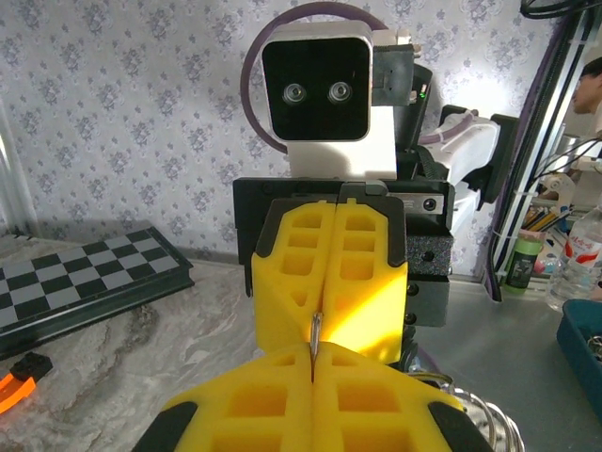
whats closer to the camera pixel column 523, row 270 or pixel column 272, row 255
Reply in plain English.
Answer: Out of pixel column 523, row 270 and pixel column 272, row 255, closest to the camera is pixel column 272, row 255.
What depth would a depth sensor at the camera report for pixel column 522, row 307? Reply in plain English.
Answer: The depth at pixel column 522, row 307 is 69.0 cm.
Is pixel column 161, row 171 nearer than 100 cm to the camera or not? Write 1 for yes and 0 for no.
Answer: 1
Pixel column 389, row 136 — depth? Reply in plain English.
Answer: Along the camera's viewing axis, pixel column 389, row 136 is 16.5 cm out.
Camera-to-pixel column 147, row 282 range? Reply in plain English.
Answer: From the lens, pixel column 147, row 282 is about 60.8 cm away.
